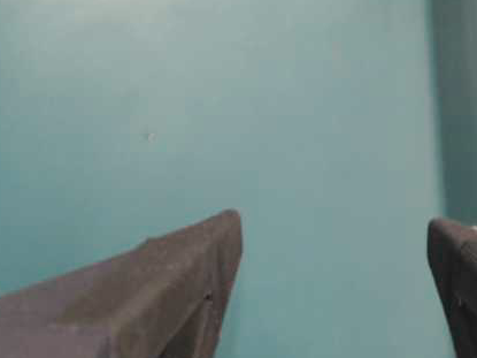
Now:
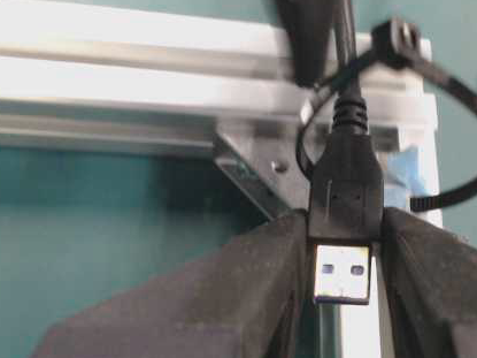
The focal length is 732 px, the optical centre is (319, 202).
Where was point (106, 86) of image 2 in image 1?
out of view
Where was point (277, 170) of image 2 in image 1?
out of view
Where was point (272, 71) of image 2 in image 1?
out of view
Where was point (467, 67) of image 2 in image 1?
out of view
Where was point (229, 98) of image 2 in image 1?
out of view
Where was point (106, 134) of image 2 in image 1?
out of view
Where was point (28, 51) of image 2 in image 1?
out of view
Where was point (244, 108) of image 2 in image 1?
out of view
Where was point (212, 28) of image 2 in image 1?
out of view
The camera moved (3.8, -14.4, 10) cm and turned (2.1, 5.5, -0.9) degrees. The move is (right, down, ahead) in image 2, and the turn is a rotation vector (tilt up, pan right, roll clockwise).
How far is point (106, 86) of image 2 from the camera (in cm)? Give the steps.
Same point in image 1: out of view, so can't triangulate
Depth ≈ 18.6 cm
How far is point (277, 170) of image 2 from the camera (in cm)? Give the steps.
Same point in image 1: out of view, so can't triangulate
Depth ≈ 19.1 cm
